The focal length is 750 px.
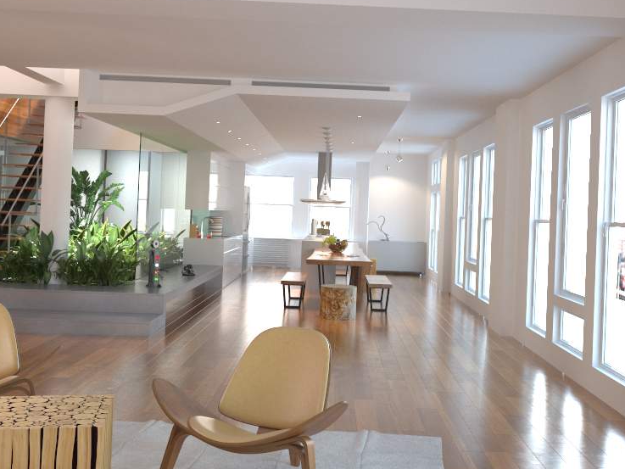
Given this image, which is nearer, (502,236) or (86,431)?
(86,431)

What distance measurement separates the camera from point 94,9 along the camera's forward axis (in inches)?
199

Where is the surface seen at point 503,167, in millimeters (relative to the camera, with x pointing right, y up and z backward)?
(2225, 781, -8637)

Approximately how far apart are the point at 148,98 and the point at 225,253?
17.2 feet

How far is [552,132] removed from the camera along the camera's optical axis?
7498 millimetres

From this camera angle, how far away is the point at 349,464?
403 cm

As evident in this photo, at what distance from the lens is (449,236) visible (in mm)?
13200

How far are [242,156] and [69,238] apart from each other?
4.46m

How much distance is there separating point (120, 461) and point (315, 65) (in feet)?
13.8

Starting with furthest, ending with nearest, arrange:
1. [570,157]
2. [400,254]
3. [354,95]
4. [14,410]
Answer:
[400,254]
[354,95]
[570,157]
[14,410]

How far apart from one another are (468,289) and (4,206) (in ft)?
22.3

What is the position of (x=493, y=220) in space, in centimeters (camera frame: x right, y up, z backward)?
(221, 16, -906)

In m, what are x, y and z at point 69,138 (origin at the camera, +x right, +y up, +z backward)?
(-2.89, 1.14, -9.09)

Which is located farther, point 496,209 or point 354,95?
point 496,209

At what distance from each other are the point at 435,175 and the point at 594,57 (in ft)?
33.3

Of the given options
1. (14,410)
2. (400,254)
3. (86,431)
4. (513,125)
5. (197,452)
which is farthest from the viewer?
(400,254)

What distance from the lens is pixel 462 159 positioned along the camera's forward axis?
12.5 meters

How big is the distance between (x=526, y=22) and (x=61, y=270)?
6307mm

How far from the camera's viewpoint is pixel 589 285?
19.5 ft

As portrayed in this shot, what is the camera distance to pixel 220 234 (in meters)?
14.5

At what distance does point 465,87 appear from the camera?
7.82 m

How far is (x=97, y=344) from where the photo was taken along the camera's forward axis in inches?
287
